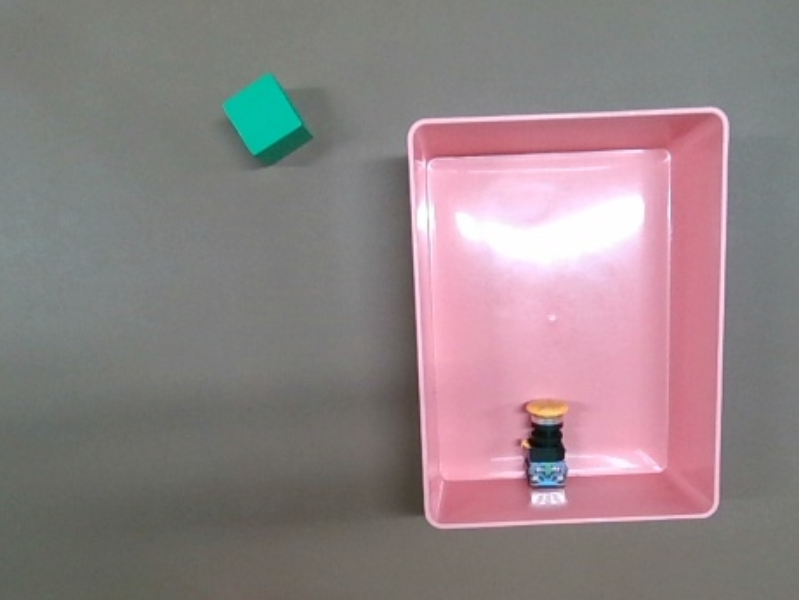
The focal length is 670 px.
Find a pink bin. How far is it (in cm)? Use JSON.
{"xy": [568, 232], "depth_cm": 60.8}
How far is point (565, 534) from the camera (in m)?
0.660
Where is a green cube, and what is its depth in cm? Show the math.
Pixel: (263, 115)
Opposite edges: (246, 89), (289, 154)
Apparent size = √((289 - 246)² + (154 - 89)²) = 78 px
True size ≈ 6.2 cm
Distance = focal length · true size / apparent size = 670 · 6.2 / 78 = 53.3 cm
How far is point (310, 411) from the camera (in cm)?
64.1
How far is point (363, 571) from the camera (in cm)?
66.9
